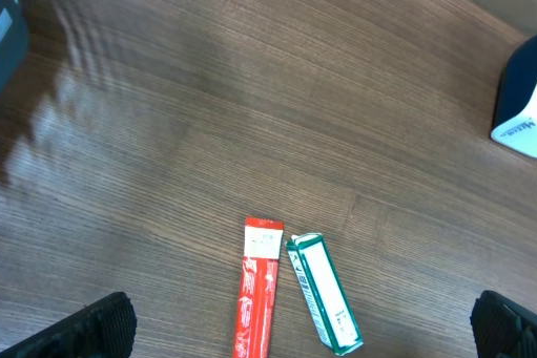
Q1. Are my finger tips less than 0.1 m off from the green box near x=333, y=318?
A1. No.

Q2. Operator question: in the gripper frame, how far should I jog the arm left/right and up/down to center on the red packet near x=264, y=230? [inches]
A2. left by 1.4; down by 3.4

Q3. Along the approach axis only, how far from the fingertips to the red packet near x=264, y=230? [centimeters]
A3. 17.4

